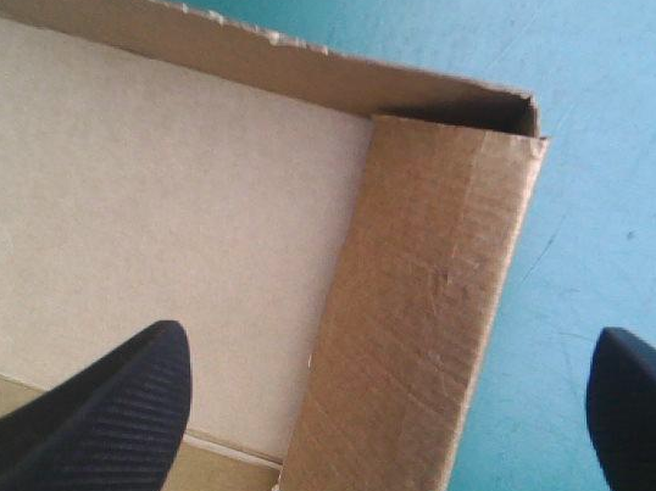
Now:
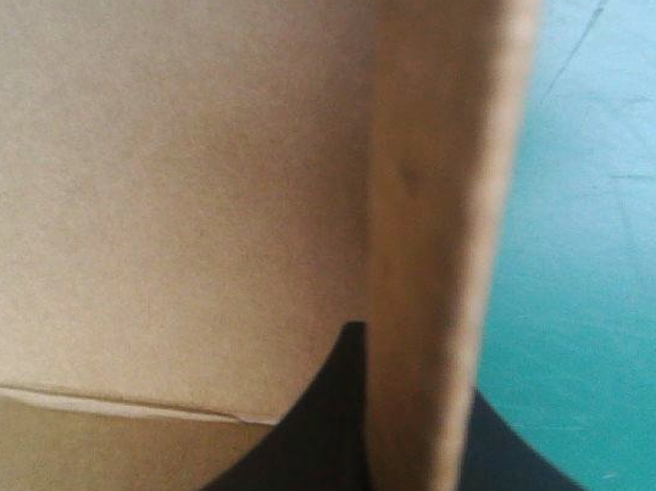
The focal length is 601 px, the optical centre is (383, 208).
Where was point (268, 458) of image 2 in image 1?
on the gripper
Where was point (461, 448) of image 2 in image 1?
on the gripper
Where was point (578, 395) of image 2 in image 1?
[538, 483]
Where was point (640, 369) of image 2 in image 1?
[578, 467]
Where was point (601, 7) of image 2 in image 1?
[552, 240]
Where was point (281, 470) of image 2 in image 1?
on the gripper
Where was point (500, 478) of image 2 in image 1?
on the gripper
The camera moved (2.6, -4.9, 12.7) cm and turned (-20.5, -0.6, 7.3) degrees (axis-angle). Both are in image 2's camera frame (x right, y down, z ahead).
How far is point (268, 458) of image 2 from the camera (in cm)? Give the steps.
In image 1: it moves with the camera, so can't triangulate
Depth by eye ≈ 7.3 cm
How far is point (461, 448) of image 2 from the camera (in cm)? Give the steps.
In image 1: it moves with the camera, so can't triangulate
Depth by eye ≈ 7.6 cm
